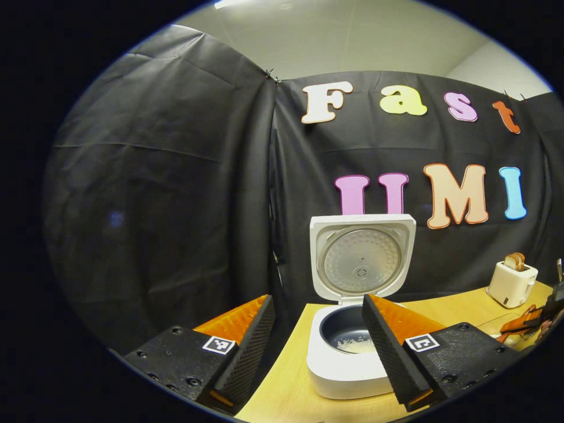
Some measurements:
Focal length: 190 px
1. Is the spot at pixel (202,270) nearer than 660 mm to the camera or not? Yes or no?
Yes.
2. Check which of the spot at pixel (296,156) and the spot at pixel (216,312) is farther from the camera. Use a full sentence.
When the spot at pixel (296,156) and the spot at pixel (216,312) are compared by camera distance, the farther is the spot at pixel (296,156).
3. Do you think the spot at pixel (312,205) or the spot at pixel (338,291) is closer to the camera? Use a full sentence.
The spot at pixel (312,205) and the spot at pixel (338,291) differ in depth, and the closer of them is the spot at pixel (338,291).
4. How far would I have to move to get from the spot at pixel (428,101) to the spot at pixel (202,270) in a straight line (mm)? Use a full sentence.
The Euclidean distance from the spot at pixel (428,101) to the spot at pixel (202,270) measures 1204 mm.
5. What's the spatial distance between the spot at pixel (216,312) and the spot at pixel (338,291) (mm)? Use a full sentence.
The spot at pixel (216,312) and the spot at pixel (338,291) are 388 mm apart.
